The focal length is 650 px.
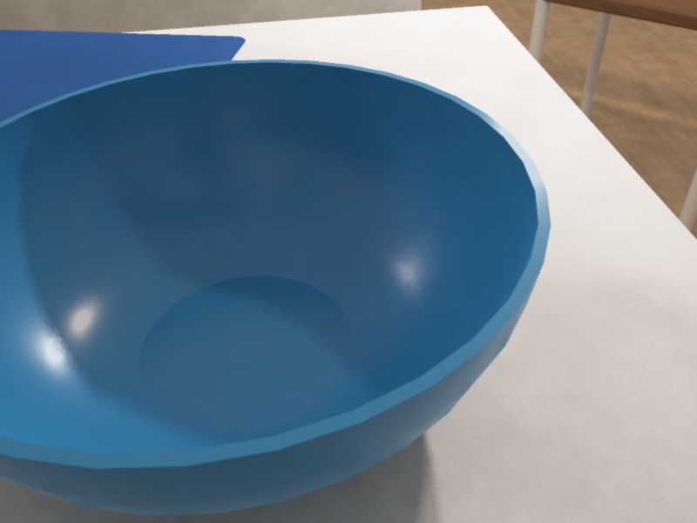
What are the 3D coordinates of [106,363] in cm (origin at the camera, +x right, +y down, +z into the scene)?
(-7.7, 3.2, 20.8)

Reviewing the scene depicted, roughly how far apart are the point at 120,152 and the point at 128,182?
0.036ft

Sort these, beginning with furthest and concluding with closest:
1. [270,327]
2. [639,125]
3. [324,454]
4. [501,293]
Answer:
[639,125] > [270,327] > [501,293] > [324,454]

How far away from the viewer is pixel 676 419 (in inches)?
7.55

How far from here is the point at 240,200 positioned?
0.255 metres

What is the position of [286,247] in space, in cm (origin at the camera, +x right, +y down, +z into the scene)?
(-2.4, -0.6, 25.0)

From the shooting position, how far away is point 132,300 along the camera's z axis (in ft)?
0.755

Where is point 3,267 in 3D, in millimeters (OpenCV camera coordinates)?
(-108, 2, 204)

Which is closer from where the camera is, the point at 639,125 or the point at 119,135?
the point at 119,135

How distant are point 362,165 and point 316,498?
0.122 metres

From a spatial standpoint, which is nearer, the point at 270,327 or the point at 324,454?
the point at 324,454

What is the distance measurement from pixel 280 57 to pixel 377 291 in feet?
0.792

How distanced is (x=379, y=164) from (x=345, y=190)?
1.7cm

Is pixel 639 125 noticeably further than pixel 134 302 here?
Yes

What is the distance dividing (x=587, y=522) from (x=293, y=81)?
0.175 metres

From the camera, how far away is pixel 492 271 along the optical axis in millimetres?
189

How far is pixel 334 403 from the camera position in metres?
0.194

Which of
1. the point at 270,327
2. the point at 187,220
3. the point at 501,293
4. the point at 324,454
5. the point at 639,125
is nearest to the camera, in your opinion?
the point at 324,454

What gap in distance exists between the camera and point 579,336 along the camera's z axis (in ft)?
0.718

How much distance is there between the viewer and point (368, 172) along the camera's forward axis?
0.243 m

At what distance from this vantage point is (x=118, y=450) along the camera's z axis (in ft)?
0.580

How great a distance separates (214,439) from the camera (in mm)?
186

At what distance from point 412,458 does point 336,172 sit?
0.371ft
